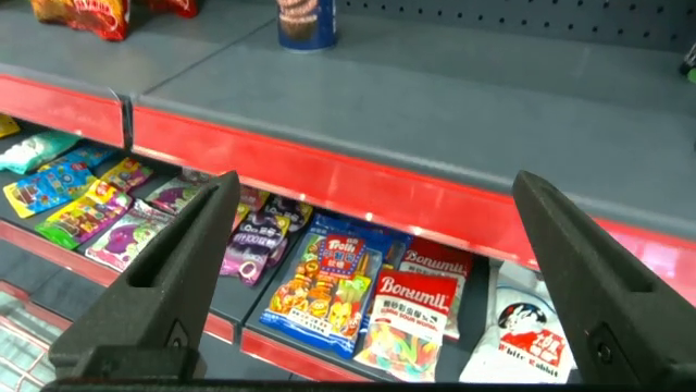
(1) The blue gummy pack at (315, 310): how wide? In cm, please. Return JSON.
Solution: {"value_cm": 14.9}
